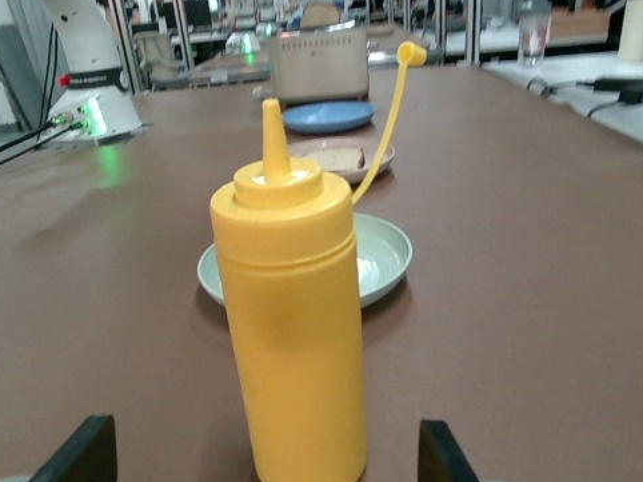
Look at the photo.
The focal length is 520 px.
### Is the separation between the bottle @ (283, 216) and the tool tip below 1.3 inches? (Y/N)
N

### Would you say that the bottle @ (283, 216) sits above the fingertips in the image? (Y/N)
Y

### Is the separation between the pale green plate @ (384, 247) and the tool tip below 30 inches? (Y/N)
Y

